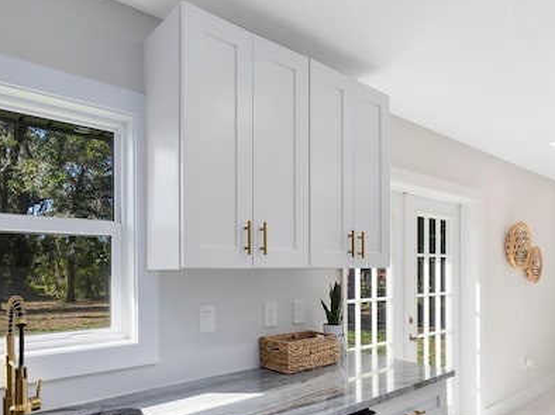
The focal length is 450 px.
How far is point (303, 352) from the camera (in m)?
2.084
